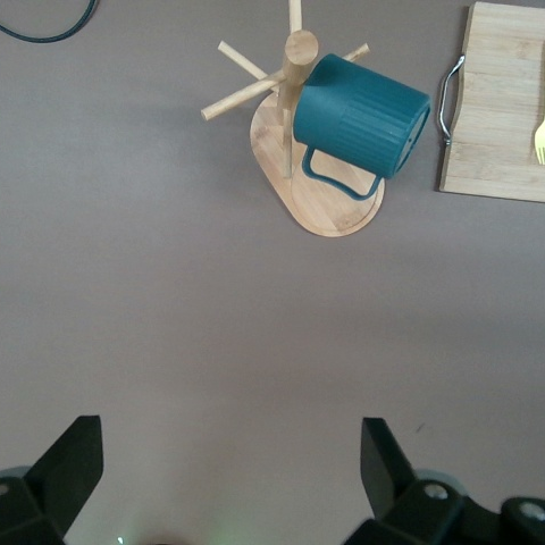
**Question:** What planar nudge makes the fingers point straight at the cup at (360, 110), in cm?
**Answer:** 8.7 cm right, 17.4 cm up

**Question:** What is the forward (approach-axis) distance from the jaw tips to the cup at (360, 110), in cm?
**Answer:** 18.7 cm

